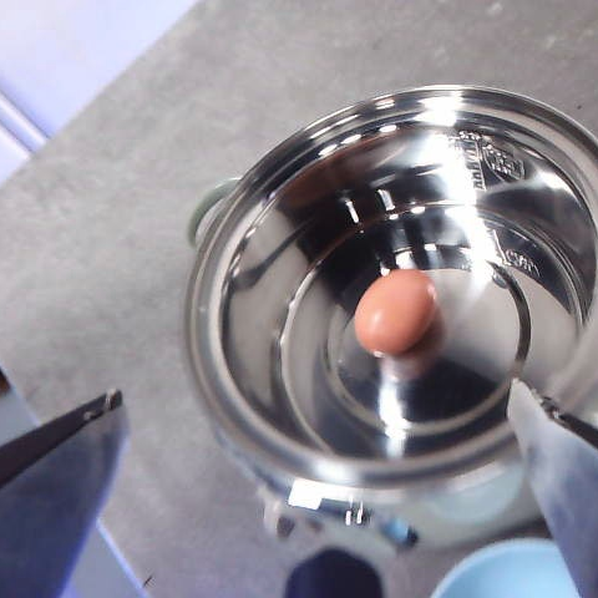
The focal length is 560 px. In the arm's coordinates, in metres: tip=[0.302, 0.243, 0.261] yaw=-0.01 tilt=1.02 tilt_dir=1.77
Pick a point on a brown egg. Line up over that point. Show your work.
Brown egg: at (396, 308)
Where the gripper would land: (454, 577)
Gap right in the picture ~ -0.004 m
Gap up in the picture ~ 0.125 m
Picture right, in the arm's axes = (cos(yaw), sin(yaw)) = (cos(-0.01), sin(-0.01)) = (1.000, -0.010)
Picture up, in the arm's axes = (-sin(yaw), cos(yaw)) = (0.010, 1.000)
Move = gap right * picture right + gap up * picture up = -0.004 * (1.000, -0.010) + 0.125 * (0.010, 1.000) = (-0.003, 0.125) m
Goal = tip + move = (0.302, 0.243) + (-0.003, 0.125) = (0.299, 0.368) m
Length of the move = sqrt((-0.003)**2 + 0.125**2) = 0.125 m
Lined up before moving (within 0.02 m)? 0.125 >= 0.02, so no
